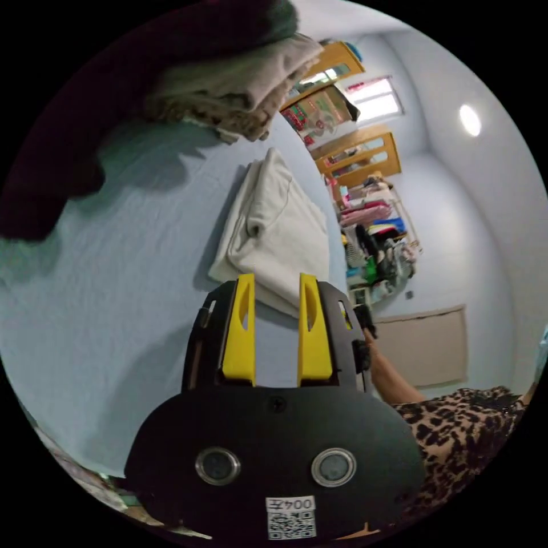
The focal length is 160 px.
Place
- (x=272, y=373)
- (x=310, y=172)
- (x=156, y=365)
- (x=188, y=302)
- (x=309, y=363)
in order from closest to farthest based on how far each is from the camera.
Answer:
(x=309, y=363), (x=156, y=365), (x=188, y=302), (x=272, y=373), (x=310, y=172)

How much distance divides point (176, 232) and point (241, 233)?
8.2cm

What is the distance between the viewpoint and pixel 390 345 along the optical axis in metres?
1.881

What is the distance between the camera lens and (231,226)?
7.46 inches

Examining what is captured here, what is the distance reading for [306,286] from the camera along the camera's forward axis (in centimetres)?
10.8

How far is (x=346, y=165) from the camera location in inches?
100.10

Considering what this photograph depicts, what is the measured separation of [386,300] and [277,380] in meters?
2.462

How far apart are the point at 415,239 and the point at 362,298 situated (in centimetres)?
125.7

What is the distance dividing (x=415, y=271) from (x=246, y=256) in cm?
226.3

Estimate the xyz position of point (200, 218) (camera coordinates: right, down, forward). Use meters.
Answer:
(-0.099, -0.079, 0.189)

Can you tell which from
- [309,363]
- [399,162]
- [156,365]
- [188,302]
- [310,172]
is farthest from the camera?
[399,162]

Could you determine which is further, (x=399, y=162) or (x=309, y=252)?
(x=399, y=162)

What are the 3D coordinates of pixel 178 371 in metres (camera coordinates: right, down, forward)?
(-0.102, 0.097, 0.133)

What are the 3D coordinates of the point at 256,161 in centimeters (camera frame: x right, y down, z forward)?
(-4.0, -24.3, 27.9)

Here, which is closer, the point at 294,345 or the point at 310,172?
the point at 294,345

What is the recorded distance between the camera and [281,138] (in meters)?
0.474

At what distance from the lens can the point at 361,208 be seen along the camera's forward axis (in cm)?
201.1

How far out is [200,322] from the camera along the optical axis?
79 millimetres

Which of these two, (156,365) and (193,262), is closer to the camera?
(156,365)

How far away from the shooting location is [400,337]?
1.829m

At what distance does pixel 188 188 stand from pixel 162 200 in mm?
44

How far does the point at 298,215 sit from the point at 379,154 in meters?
3.561

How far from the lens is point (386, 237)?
1.673m
